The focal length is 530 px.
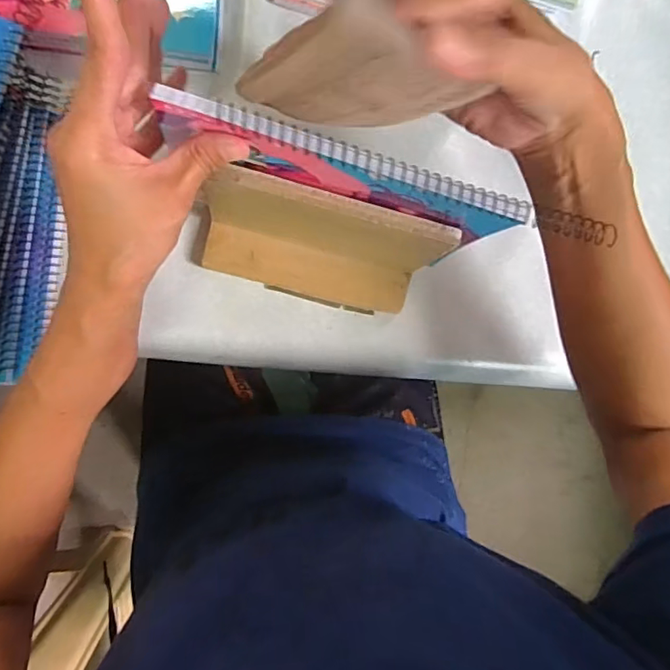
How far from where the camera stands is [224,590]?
289 millimetres

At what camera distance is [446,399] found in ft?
4.58

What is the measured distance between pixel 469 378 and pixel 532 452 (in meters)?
1.00

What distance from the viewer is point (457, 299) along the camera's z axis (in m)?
0.44

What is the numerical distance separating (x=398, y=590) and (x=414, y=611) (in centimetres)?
1.6

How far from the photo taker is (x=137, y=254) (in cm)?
26.2

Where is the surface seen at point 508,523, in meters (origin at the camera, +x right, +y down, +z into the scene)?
(0.446, 0.485, 1.354)

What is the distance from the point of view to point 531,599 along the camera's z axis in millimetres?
274

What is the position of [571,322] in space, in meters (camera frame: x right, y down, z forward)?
(0.155, -0.008, 0.346)

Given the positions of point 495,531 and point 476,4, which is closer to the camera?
point 476,4

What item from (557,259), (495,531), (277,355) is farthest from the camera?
(495,531)

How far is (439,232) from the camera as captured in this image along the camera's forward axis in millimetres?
317

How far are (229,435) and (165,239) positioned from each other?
358 mm

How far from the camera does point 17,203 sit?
0.36 meters

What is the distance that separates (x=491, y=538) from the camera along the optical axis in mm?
1366

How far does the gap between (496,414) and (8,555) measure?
1231 mm

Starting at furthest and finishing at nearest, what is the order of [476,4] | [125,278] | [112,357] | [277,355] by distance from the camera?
[277,355] > [112,357] > [125,278] > [476,4]

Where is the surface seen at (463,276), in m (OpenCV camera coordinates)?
(0.108, -0.049, 0.441)

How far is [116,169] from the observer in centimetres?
24.3

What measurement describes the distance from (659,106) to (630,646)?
44.3 cm

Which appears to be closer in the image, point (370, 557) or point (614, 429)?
point (370, 557)

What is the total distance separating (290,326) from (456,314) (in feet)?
0.46

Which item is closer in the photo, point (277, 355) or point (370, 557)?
point (370, 557)
